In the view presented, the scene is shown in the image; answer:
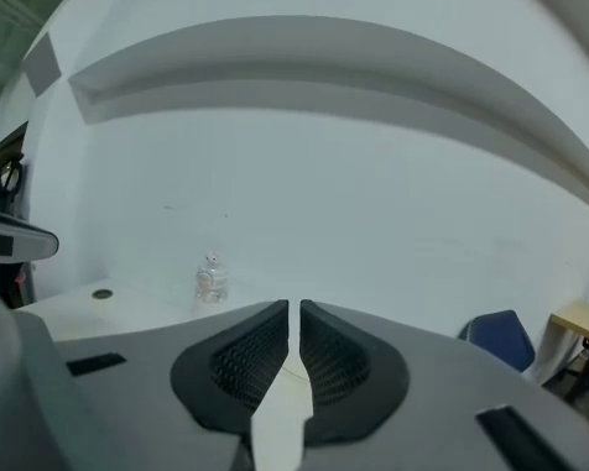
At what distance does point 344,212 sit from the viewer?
0.396m

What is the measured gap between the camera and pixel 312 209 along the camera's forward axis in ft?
1.316

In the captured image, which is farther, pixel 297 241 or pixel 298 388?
pixel 297 241

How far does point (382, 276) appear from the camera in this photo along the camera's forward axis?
1.349 ft

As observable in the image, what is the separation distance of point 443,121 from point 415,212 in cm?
25.4

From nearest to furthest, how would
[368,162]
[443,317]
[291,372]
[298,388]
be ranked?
1. [298,388]
2. [291,372]
3. [368,162]
4. [443,317]

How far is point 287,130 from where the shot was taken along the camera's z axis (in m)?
0.380

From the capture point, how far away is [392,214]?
0.389 m

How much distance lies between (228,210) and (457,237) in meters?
0.568

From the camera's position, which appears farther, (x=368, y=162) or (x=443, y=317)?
(x=443, y=317)

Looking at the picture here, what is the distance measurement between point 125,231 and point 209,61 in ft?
1.779

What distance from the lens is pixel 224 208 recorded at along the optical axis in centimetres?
41.6

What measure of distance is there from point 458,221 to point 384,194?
0.220 meters

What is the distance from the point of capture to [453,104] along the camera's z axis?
13.05 inches

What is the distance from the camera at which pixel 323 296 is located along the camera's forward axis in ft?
1.399

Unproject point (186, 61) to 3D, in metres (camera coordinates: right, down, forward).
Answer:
(-0.302, -0.466, 0.342)

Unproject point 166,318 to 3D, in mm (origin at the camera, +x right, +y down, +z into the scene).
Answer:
(-320, 215, 407)

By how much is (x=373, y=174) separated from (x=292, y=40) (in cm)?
35.3

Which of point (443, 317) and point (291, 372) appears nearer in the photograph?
point (291, 372)

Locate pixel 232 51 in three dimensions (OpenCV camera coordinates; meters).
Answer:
(-0.157, -0.444, 0.319)

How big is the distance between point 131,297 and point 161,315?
135mm

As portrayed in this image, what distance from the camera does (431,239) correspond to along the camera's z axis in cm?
39.1

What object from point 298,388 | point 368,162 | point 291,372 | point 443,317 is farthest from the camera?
point 443,317
